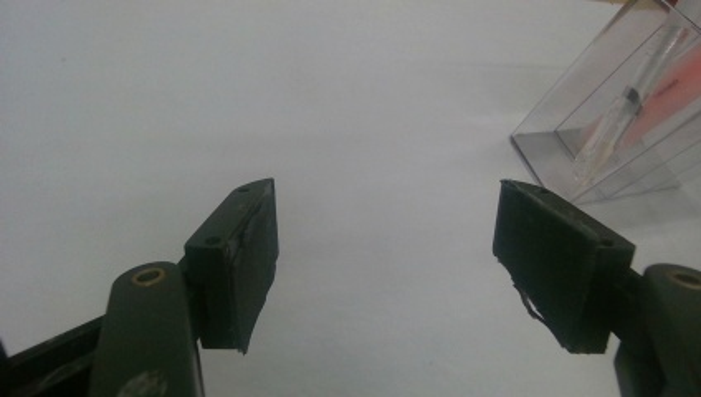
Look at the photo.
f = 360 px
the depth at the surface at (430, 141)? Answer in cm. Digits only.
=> 21.8
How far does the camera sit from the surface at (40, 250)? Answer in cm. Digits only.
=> 13.3
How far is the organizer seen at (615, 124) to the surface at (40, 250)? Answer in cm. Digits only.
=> 27.0
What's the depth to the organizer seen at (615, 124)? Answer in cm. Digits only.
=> 19.0
